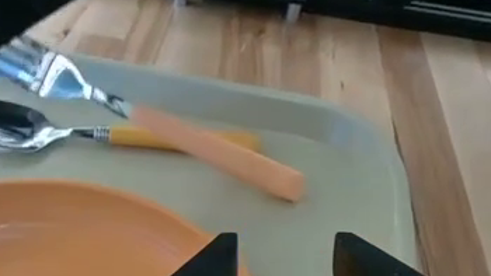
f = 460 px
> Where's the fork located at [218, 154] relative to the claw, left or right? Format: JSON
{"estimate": "left"}
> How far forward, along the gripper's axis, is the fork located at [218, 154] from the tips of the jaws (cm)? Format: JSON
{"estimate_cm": 18.3}
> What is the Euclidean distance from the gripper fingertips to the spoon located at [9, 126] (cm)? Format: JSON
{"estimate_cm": 24.1}
